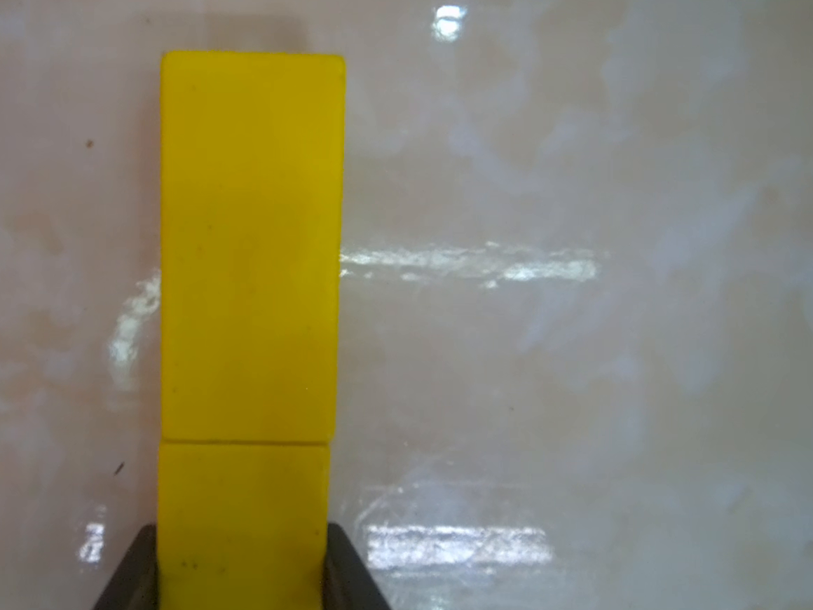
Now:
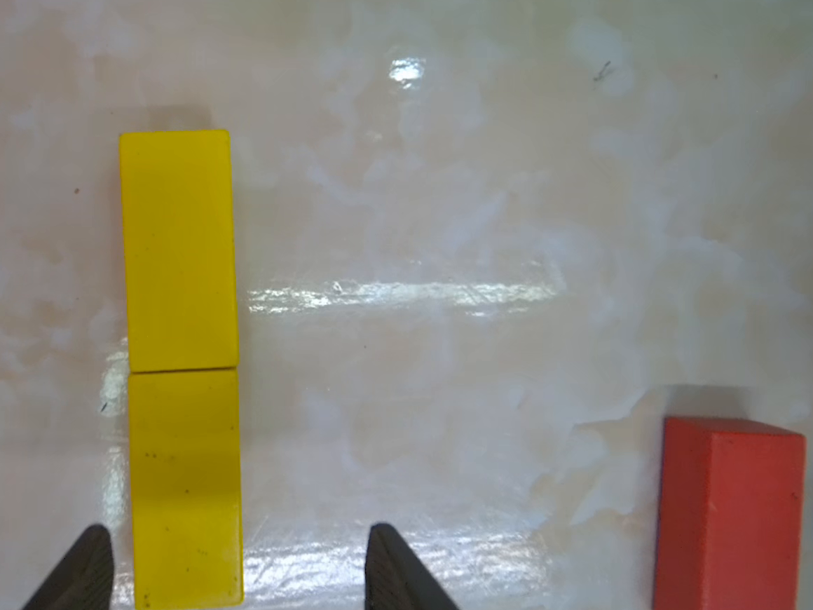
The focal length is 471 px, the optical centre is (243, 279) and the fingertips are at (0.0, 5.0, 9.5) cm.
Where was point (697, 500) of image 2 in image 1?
out of view
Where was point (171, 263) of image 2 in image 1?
[239, 274]
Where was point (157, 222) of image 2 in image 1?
[220, 205]
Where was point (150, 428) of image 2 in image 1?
[190, 525]
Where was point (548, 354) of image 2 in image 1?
[787, 437]
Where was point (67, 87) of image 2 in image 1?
out of view
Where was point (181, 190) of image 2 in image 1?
[264, 153]
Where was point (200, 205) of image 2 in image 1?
[293, 180]
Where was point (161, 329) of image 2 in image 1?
[216, 379]
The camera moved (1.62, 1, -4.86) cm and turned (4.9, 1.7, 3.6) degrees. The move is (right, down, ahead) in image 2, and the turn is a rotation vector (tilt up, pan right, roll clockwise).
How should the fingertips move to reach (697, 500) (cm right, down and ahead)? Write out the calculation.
In image 1: out of view, so can't triangulate
Depth by eye ≈ 13.6 cm
Right of the camera ≈ 13.2 cm
Down from the camera ≈ 6.0 cm
From the fingertips = (right, down, depth) - fingertips = (13.2, 6.0, 13.6) - (0.0, 5.0, 9.5) = (13.2, 1.0, 4.1) cm
If I closed now, would that point be between the fingertips? no
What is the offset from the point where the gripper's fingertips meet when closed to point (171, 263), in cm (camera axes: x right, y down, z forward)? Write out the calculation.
In image 1: (239, 274)
Lens distortion: small
Corrected for the turn = (239, 274) rotated by (-4.9, -1.7, -3.6) degrees = (226, 315)
Shift in x = 226 - 171 = 55 px
Pixels from centre = 226 - 243 = -17 px
Depth = (focal length × move right - pixels from centre × move ahead) / shift = (471 × 1.62 - (-17) × (-4.86)) / 55 = (763.02 - 82.62) / 55 = 680.4 / 55 = 12.4 cm
Right of the camera = (x - centre x) × depth / focal length = (171 - 243) × 12.4 / 471 = -1.9 cm
Down from the camera = (y - centre y) × depth / focal length = (263 - 279) × 12.4 / 471 = -0.4 cm
From the fingertips = (right, down, depth) - fingertips = (-1.9, -0.4, 12.4) - (0.0, 5.0, 9.5) = (-1.9, -5.4, 2.9) cm
If I closed now, would that point be between the fingertips? no
